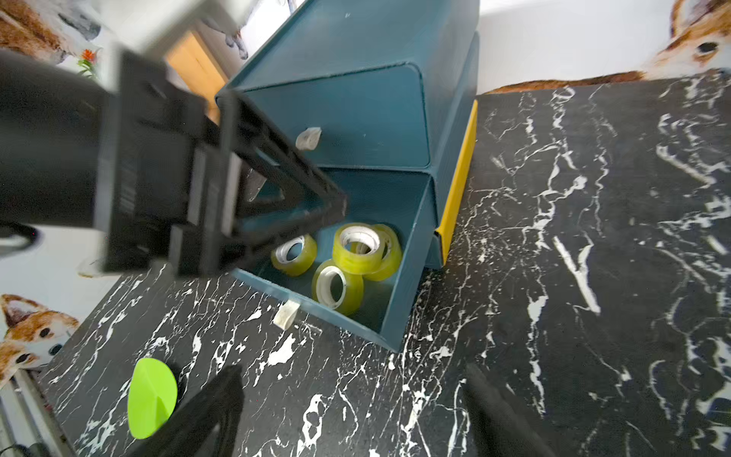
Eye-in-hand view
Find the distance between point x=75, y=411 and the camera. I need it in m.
Looks like 0.387 m.
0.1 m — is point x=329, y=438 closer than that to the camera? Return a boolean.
False
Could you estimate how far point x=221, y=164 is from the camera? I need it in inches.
I'd estimate 4.5 in.
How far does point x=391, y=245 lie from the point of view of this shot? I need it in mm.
It's 235 mm away.
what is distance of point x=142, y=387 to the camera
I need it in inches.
Its depth is about 13.9 in.
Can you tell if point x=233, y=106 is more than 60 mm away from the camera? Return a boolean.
True
